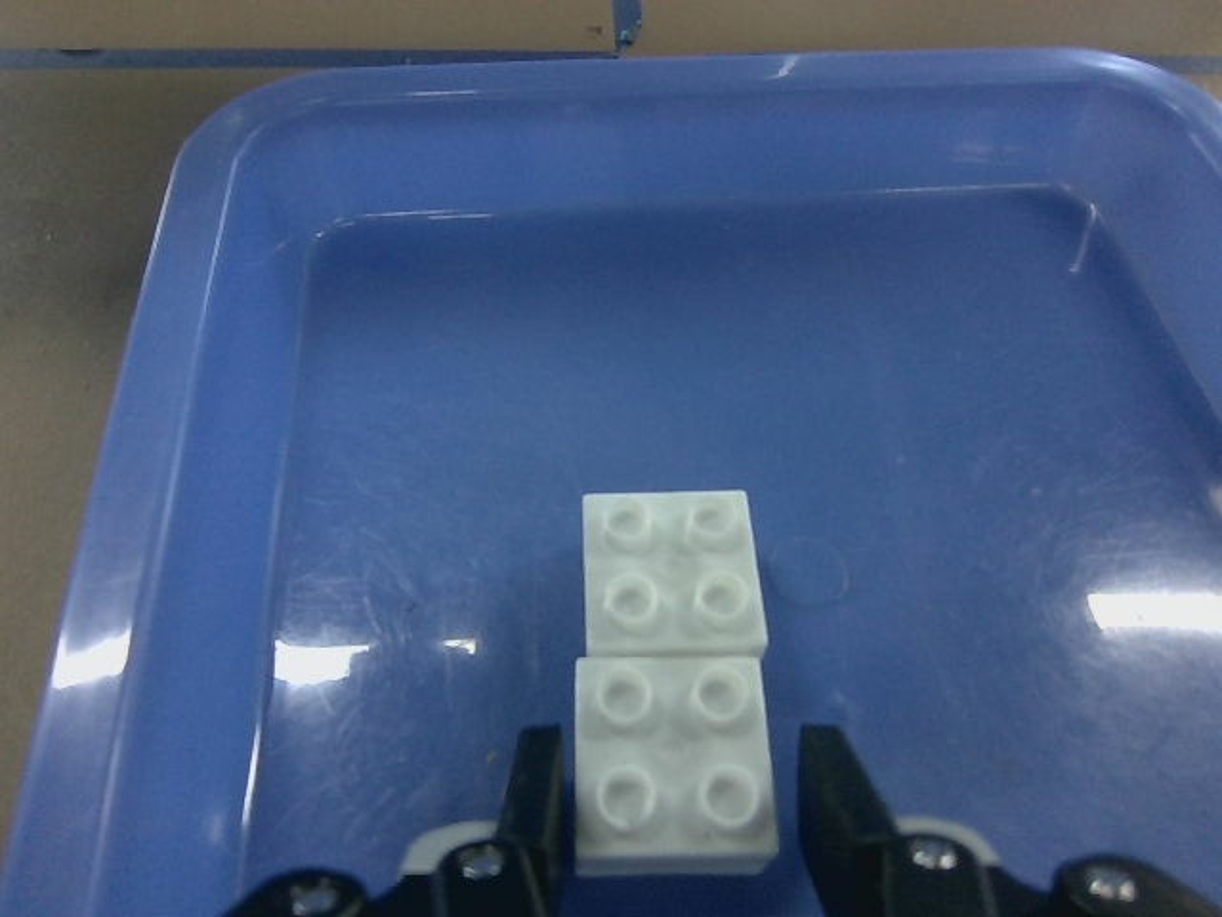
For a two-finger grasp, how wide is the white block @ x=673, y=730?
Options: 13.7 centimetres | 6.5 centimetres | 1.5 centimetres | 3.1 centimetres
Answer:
3.1 centimetres
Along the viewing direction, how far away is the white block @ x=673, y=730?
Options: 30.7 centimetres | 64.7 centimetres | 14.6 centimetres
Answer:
14.6 centimetres
